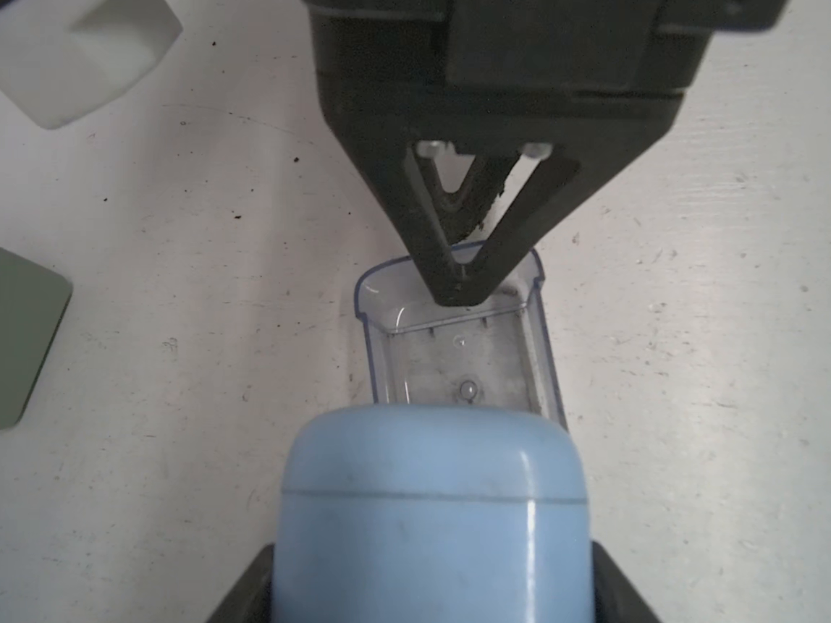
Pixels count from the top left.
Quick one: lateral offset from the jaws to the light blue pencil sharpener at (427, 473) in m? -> right 0.003 metres
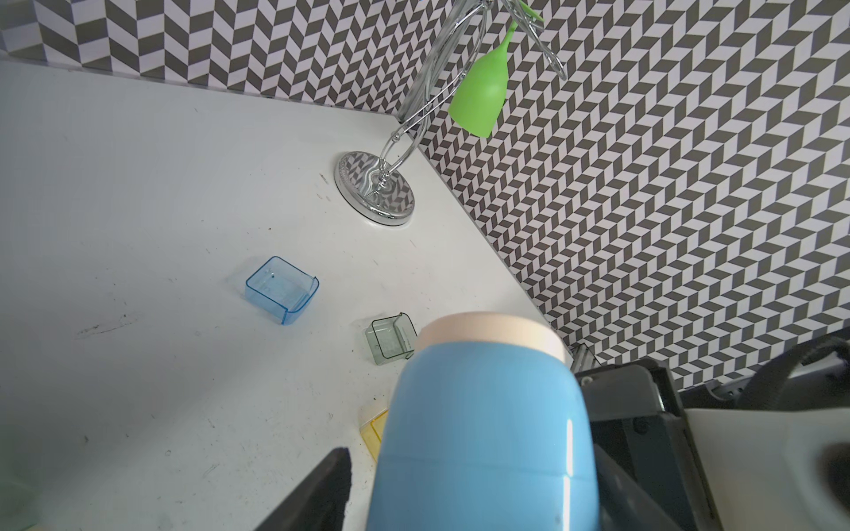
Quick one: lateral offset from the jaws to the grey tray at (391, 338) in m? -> left 0.081 metres
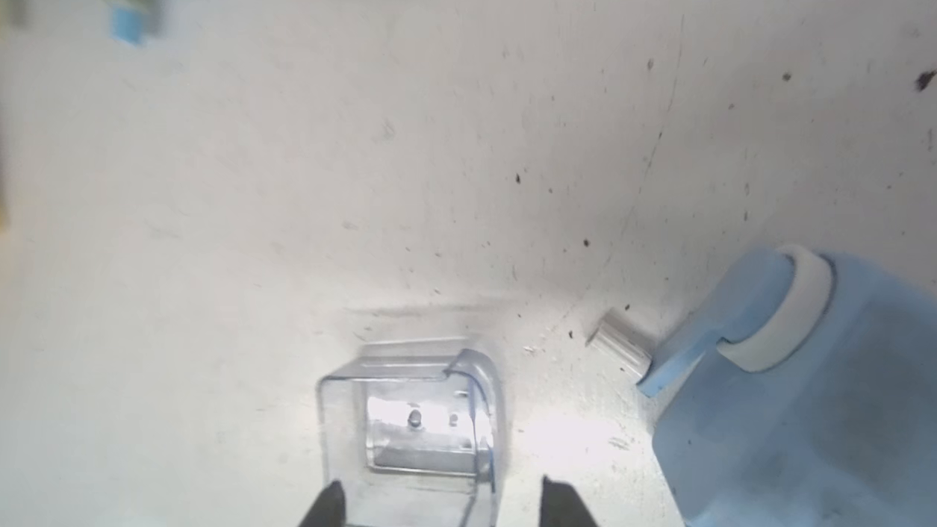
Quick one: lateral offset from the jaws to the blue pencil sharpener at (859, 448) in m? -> right 0.100 metres
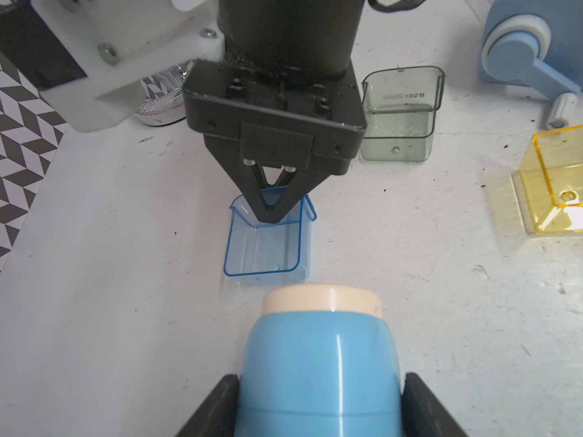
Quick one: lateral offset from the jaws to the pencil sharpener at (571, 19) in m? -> right 0.147 metres
